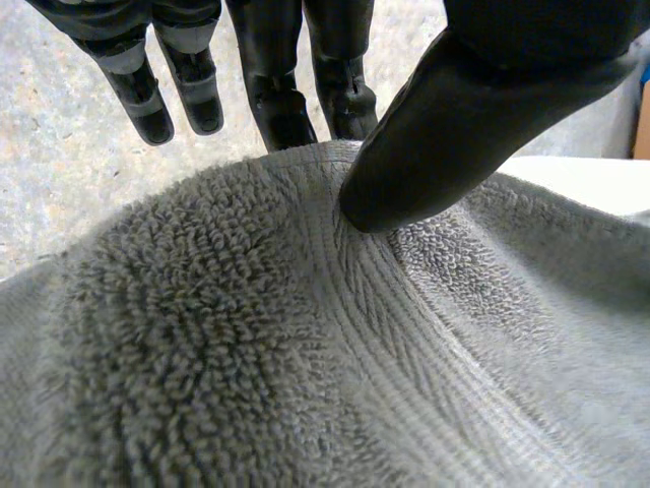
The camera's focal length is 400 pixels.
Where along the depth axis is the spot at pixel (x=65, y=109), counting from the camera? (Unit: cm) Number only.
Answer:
46.5
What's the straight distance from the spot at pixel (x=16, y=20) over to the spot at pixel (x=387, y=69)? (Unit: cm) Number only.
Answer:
52.0
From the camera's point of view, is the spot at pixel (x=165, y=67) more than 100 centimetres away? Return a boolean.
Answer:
false
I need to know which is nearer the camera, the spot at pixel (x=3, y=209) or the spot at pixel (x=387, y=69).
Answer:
spot at pixel (x=3, y=209)
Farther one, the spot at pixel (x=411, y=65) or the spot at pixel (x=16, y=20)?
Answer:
spot at pixel (x=411, y=65)
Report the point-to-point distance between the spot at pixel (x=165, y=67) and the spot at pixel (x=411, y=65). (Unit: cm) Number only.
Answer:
43.4
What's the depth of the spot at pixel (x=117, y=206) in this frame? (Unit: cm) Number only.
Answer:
51.6
